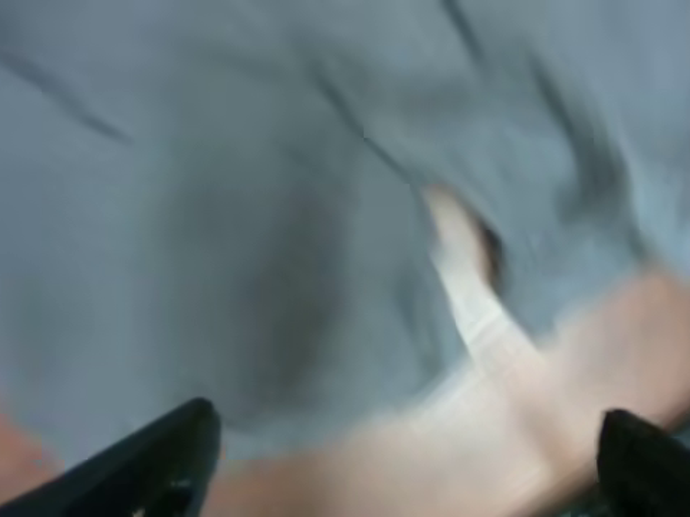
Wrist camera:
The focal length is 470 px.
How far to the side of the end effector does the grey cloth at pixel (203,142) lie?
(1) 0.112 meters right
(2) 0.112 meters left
2

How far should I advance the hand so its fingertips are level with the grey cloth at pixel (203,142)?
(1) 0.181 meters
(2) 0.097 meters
1

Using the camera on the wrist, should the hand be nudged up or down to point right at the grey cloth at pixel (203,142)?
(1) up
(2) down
1

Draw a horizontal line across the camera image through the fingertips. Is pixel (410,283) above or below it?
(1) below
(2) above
2

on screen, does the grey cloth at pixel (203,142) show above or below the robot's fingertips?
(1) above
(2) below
1

